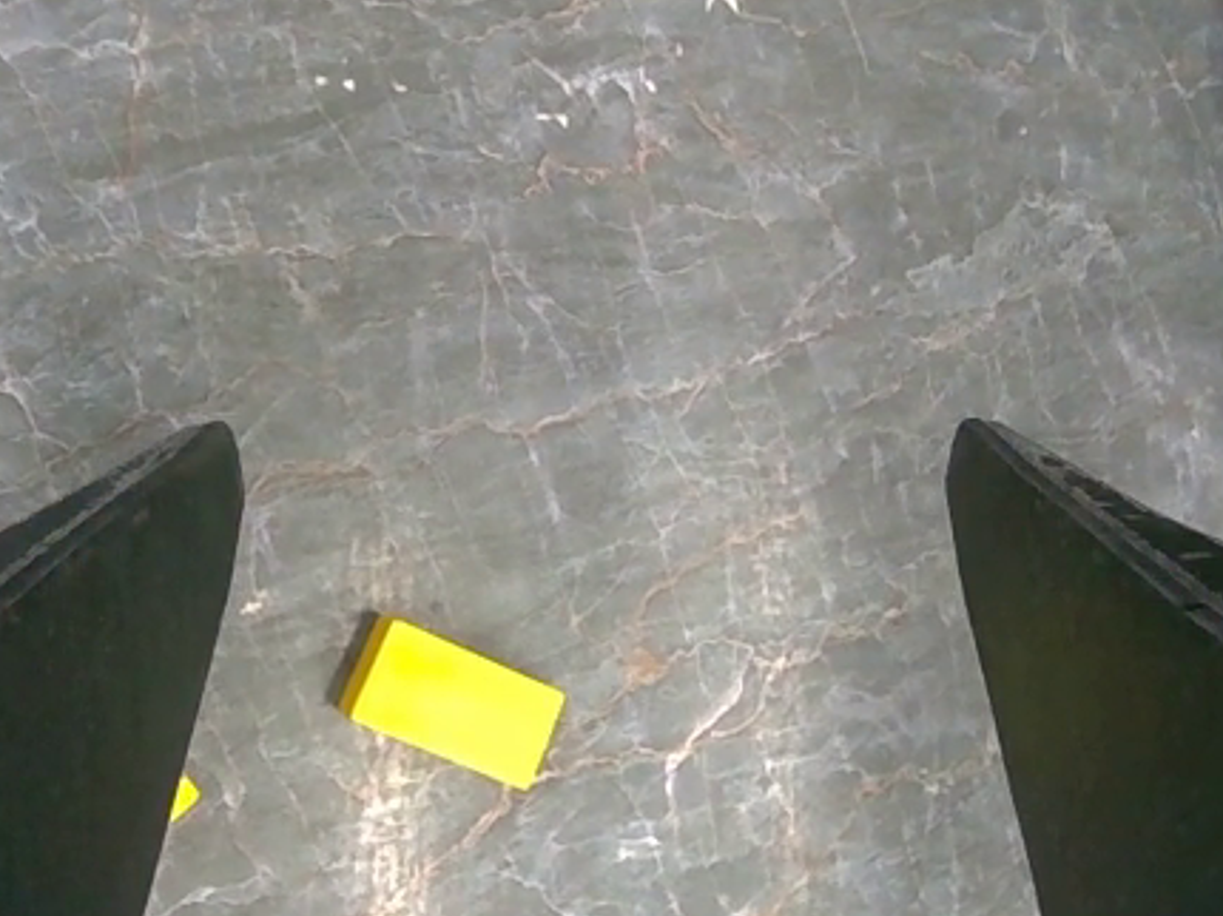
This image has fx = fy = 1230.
The yellow block at x=433, y=695 width? Use cm.
Answer: 2.4 centimetres
How far is the yellow block at x=433, y=695 from me, looking through this camera? Use cm.
Answer: 29.6 centimetres
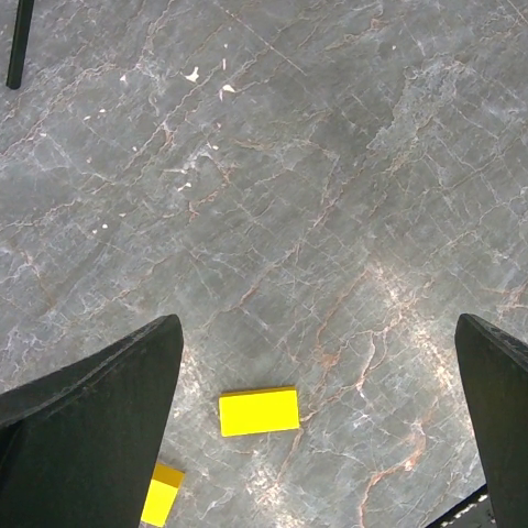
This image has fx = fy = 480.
How far is the yellow block at x=256, y=411 from me, looking through this camera? Use cm.
Answer: 30.7 centimetres
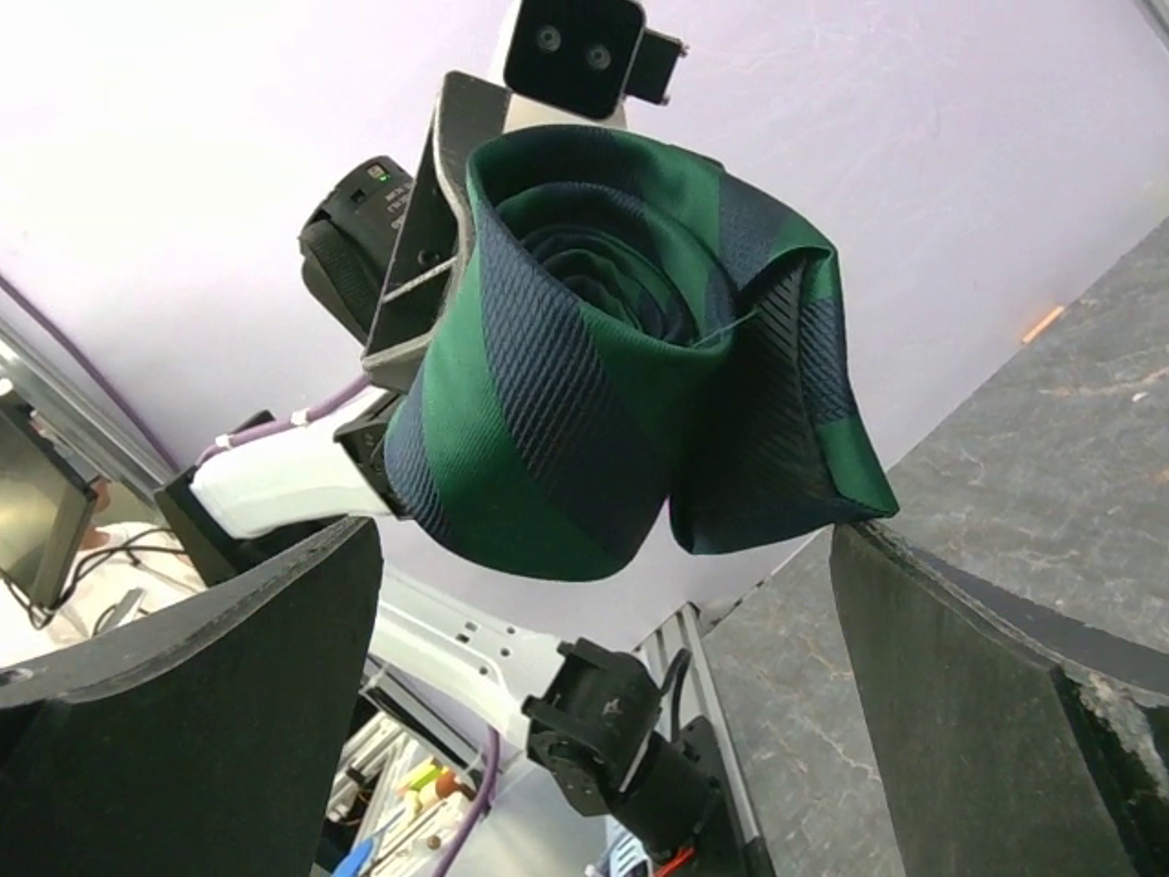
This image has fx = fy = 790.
How far is the dark green-and-navy plaid fabric necktie from me, looking through this camera? Use cm.
Answer: 12.8 centimetres
